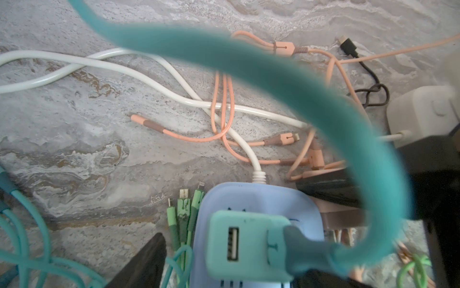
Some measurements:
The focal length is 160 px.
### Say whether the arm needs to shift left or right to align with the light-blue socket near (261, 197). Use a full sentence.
To reach the light-blue socket near (261, 197), the hand has to go right.

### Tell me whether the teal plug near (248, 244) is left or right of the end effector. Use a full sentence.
To bring the tool in line with the teal plug near (248, 244), nudge it right.

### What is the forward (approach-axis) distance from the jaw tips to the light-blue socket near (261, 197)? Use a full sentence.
The remaining forward travel before the fingers are even with the light-blue socket near (261, 197) is 1.3 inches.

